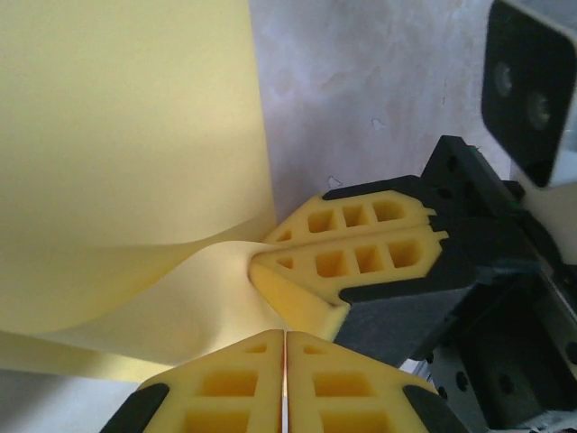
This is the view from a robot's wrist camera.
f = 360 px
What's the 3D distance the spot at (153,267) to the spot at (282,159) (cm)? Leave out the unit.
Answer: 6.6
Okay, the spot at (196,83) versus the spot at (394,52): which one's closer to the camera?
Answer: spot at (196,83)
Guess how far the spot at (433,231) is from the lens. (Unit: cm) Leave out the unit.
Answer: 11.6
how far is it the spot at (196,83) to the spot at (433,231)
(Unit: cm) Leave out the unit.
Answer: 8.9
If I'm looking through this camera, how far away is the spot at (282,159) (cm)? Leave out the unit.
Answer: 14.2
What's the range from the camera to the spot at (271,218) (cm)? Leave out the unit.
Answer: 14.1
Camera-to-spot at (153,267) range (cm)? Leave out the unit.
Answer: 10.4
